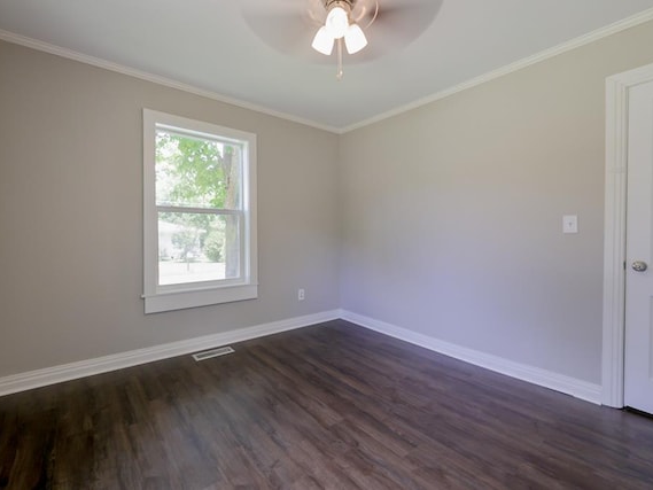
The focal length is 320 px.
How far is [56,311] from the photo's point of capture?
7.93ft

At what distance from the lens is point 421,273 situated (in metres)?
3.25

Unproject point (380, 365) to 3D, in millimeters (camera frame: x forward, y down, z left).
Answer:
(2776, 1049, -471)

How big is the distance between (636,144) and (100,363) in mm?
4136

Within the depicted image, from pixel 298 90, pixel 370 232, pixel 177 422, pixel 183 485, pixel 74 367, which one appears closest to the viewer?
pixel 183 485

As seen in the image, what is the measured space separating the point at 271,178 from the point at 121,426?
8.40 ft

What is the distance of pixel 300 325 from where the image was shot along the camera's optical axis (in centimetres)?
384

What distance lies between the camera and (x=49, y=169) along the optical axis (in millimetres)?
2372

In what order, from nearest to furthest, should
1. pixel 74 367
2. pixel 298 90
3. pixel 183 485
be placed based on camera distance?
pixel 183 485, pixel 74 367, pixel 298 90

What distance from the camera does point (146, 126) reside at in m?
2.76

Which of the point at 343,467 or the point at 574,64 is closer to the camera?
the point at 343,467

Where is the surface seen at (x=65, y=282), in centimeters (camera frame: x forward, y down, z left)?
(245, 29, 199)

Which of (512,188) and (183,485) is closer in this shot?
(183,485)

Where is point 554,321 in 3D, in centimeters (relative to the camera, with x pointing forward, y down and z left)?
(235, 57, -168)

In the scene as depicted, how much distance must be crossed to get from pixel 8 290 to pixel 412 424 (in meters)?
2.88

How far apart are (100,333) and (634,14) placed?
4.32 metres

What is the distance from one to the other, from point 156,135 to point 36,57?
0.89 meters

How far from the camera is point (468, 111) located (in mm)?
2809

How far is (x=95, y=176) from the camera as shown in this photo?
2.55 meters

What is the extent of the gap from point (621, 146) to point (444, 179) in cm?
125

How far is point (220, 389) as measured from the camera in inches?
93.0

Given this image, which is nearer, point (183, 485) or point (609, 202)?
point (183, 485)

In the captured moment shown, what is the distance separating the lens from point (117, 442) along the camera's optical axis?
1.76m
